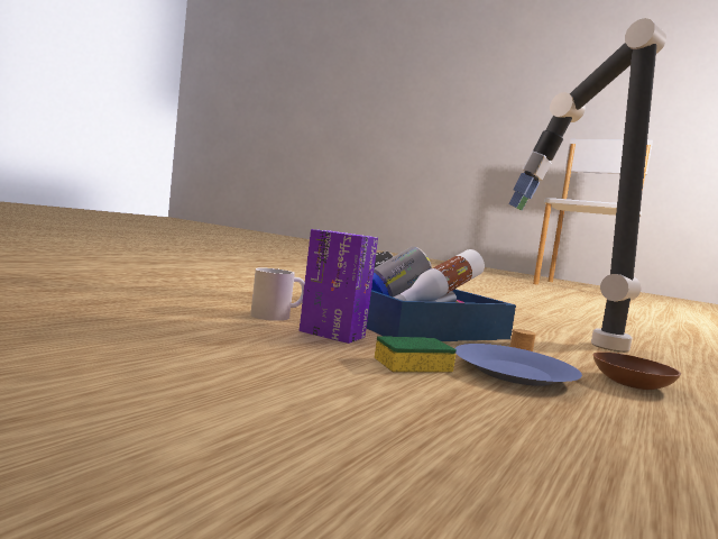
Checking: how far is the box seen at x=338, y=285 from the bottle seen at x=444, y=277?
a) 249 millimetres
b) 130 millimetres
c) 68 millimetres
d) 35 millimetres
a) 249 millimetres

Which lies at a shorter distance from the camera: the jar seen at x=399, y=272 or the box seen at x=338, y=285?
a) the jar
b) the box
b) the box

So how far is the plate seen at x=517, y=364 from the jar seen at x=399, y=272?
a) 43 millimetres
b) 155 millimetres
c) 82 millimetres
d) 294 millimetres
d) 294 millimetres

